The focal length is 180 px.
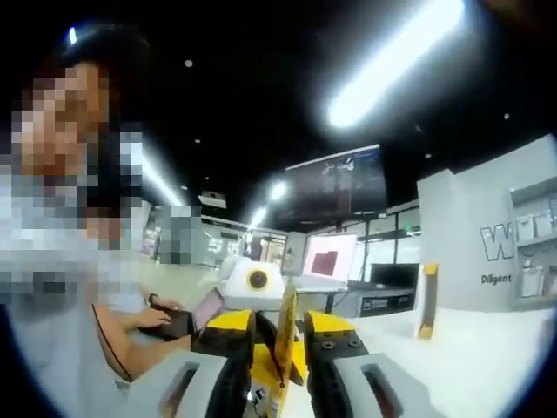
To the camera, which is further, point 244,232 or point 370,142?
point 244,232

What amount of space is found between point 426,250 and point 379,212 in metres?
2.454

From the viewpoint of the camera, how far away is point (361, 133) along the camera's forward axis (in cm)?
206.5

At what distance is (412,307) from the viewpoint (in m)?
2.177

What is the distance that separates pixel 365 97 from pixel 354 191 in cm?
128.1

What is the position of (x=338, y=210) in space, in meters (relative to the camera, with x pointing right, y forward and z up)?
(0.266, 0.807, 0.073)

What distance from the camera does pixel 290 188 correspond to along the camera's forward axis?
42.09 inches

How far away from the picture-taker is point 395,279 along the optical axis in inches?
112.56

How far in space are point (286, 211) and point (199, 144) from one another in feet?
8.250

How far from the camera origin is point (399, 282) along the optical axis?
8.930 feet

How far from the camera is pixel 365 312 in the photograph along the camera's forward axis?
1969 millimetres

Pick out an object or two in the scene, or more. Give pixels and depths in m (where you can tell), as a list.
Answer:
- pouch [285, 335]
- laptop [324, 261]: 0.866 m

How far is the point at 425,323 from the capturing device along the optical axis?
377 mm

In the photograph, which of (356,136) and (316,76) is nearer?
(316,76)

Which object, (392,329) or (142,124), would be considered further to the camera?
(142,124)

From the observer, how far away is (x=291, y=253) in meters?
5.181

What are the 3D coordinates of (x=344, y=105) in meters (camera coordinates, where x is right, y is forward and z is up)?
(0.643, 1.486, 1.219)

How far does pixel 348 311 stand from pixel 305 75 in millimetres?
2759
